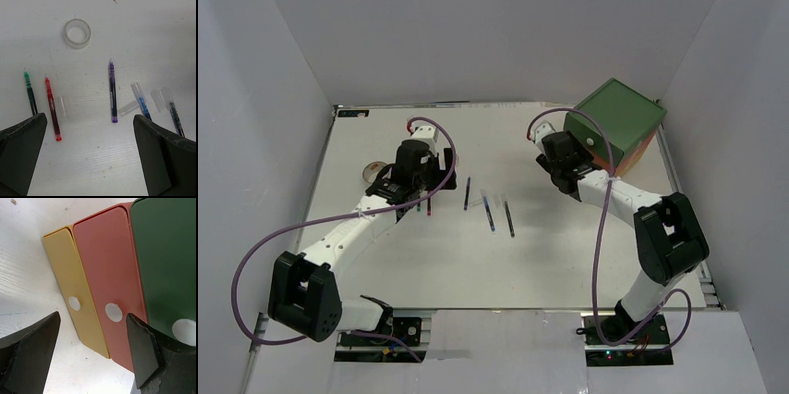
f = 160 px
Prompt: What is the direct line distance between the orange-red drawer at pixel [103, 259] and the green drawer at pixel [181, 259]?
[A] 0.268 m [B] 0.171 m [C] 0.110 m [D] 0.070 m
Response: [D] 0.070 m

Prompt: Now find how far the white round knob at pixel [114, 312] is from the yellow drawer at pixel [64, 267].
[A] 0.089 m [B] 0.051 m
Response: [A] 0.089 m

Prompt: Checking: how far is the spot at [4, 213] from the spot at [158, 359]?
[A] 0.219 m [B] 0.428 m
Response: [A] 0.219 m

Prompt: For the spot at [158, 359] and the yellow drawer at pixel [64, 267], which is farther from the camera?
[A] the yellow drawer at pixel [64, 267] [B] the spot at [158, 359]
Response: [A] the yellow drawer at pixel [64, 267]

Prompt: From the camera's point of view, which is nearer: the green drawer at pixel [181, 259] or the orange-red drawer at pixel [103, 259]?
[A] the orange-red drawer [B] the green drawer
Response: [B] the green drawer

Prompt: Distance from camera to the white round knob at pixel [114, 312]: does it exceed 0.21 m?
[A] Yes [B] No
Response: [B] No

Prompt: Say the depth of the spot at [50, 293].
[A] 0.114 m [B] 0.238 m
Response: [B] 0.238 m

